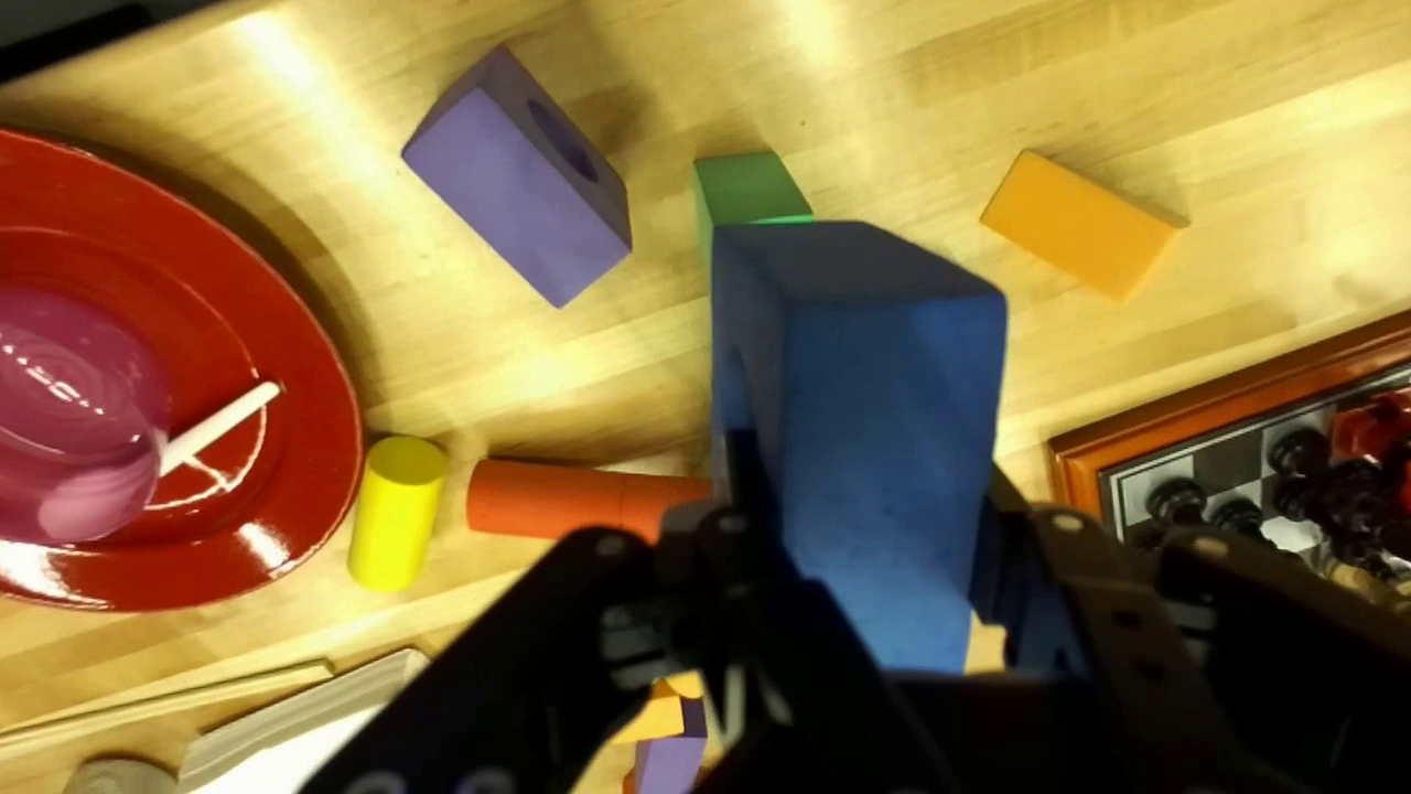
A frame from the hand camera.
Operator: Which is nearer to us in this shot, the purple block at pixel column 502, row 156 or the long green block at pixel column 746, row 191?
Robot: The purple block.
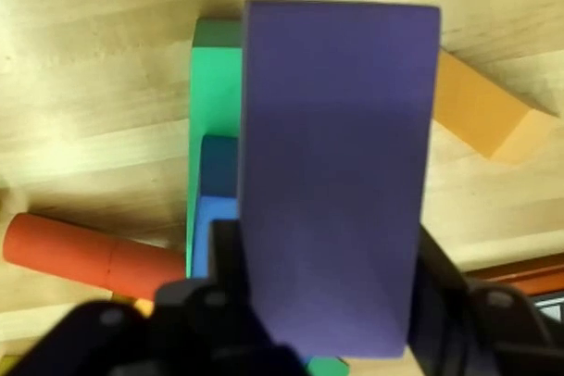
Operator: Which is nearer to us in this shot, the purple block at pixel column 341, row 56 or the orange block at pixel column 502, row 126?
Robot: The purple block.
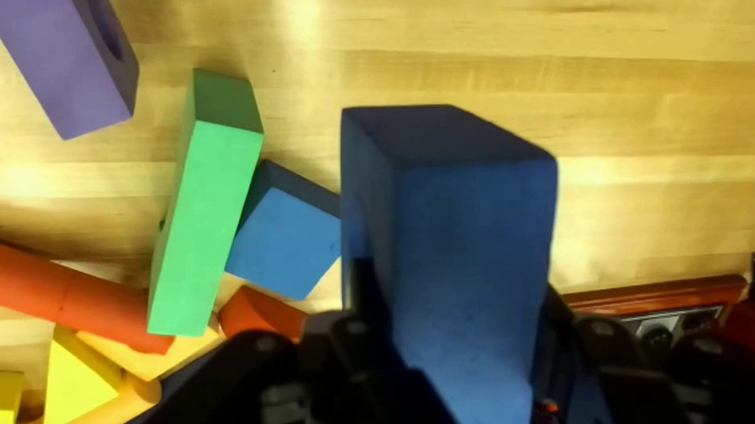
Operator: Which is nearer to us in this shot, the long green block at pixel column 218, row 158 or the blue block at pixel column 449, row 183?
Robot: The blue block.
